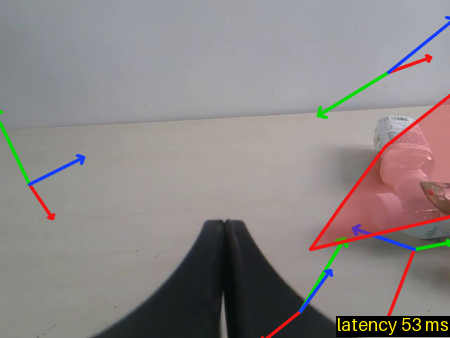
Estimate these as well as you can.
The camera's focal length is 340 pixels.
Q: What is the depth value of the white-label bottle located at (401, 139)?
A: 486 millimetres.
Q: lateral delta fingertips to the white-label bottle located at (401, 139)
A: 246 millimetres right.
